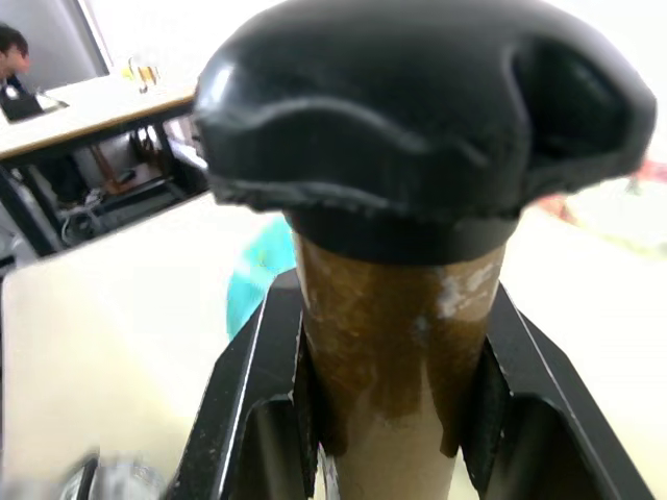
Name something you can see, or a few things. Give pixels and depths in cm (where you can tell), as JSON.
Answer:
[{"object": "black handle", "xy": [416, 115]}, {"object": "amber barrel", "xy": [390, 366], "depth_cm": 5.5}]

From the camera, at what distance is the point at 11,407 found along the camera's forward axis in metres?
0.390

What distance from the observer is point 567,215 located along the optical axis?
1.594 ft

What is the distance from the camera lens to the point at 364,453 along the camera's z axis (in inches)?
2.60

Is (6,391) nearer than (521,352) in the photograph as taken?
No

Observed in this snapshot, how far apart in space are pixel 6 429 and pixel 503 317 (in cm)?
47.3

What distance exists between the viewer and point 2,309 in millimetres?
540

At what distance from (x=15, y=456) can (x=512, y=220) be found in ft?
1.490

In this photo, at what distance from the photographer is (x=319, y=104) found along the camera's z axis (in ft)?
0.155

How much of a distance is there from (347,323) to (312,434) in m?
0.022

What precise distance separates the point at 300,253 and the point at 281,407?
0.021 metres

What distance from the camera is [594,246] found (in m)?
0.445

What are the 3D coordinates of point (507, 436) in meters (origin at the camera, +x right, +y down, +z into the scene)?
(0.025, 0.027, 0.057)

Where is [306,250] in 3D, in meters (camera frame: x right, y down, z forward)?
(-0.003, 0.000, 0.052)

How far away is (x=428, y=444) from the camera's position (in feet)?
0.215

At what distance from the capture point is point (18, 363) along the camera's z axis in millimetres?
443

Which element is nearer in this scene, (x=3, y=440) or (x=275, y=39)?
(x=275, y=39)
